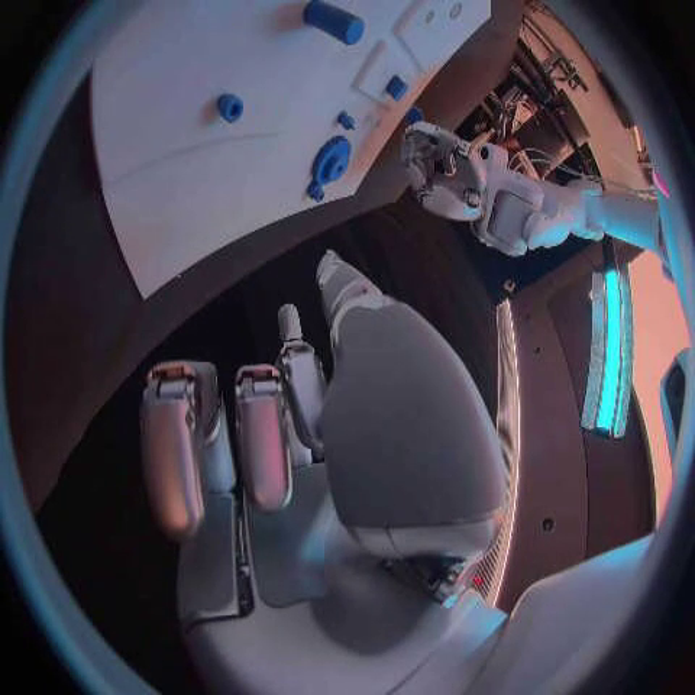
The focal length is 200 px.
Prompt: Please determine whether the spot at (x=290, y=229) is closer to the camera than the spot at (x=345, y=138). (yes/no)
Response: no

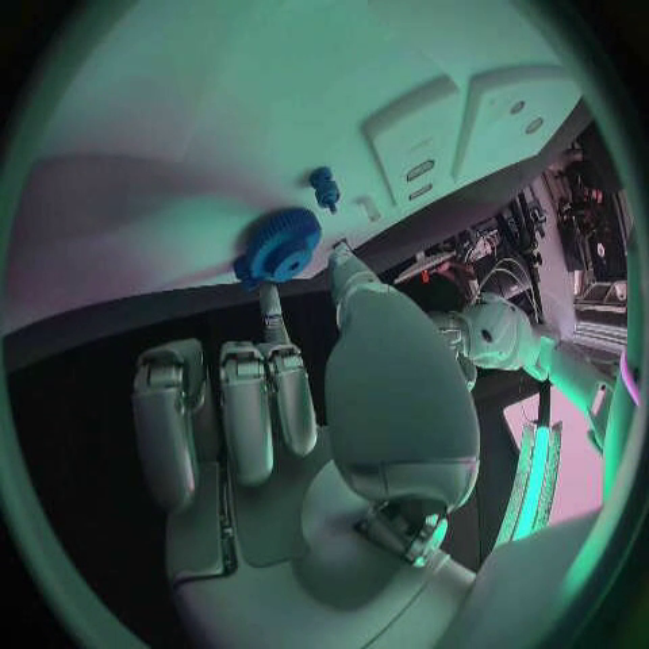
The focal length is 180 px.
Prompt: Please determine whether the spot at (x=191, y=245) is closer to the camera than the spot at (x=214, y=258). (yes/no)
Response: yes

